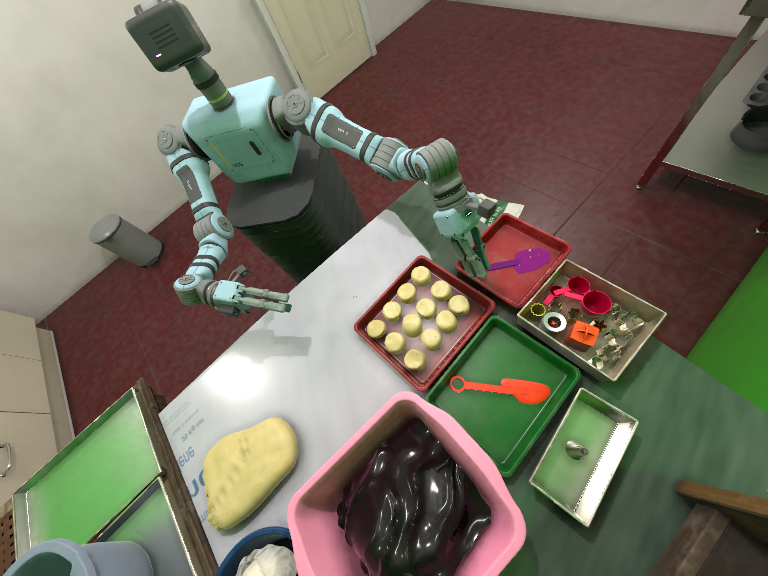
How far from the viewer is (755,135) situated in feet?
4.092

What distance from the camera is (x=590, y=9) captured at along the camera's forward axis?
2234mm

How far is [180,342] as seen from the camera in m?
1.888

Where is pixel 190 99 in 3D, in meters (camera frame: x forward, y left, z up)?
(2.183, 1.449, 1.411)

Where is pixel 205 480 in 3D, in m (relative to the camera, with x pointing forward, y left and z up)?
(0.687, 0.421, -0.454)

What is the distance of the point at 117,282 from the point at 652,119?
3870 mm

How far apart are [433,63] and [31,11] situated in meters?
2.546

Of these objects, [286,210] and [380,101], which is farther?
[380,101]

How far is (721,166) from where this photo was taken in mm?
1298

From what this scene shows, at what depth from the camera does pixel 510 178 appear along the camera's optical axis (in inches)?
70.92

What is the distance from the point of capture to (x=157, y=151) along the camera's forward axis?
2.227 metres

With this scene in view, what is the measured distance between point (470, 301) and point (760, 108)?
177.1 centimetres

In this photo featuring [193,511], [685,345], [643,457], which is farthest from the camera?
[685,345]

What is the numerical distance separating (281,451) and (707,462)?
814mm

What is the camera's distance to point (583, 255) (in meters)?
1.481

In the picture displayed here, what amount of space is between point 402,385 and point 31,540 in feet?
3.436

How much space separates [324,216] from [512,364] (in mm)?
747

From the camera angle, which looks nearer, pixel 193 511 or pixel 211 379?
pixel 193 511

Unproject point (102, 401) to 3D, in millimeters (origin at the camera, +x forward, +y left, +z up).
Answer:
(1838, 1774, -715)

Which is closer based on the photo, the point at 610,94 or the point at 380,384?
the point at 380,384

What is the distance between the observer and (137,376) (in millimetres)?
1855

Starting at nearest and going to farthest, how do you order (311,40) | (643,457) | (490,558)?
(490,558) < (643,457) < (311,40)

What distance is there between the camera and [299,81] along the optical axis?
98.92 inches
